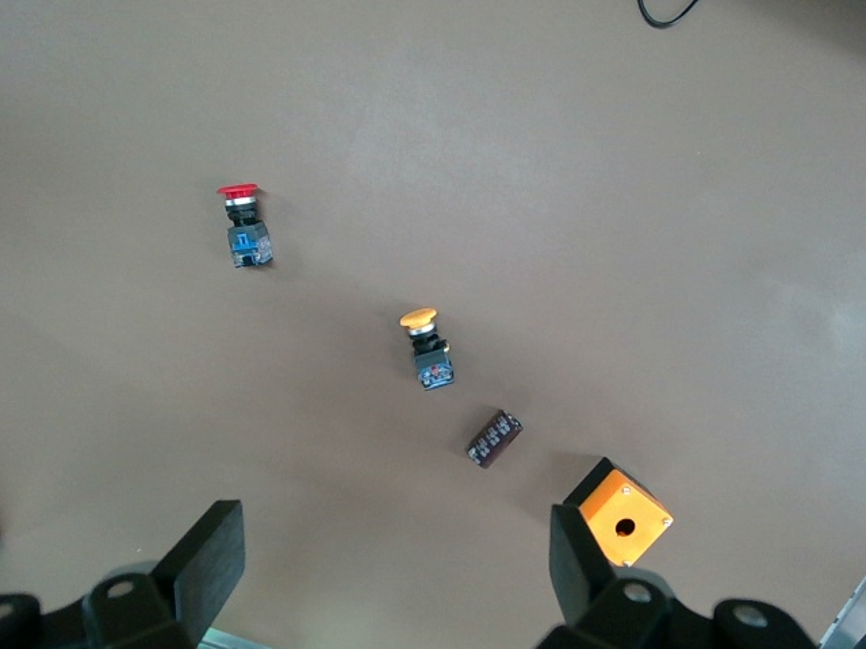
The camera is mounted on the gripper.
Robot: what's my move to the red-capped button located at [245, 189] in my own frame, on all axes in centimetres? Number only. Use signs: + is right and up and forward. -16.8, 15.1, 35.7
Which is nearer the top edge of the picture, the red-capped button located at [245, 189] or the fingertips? the red-capped button located at [245, 189]
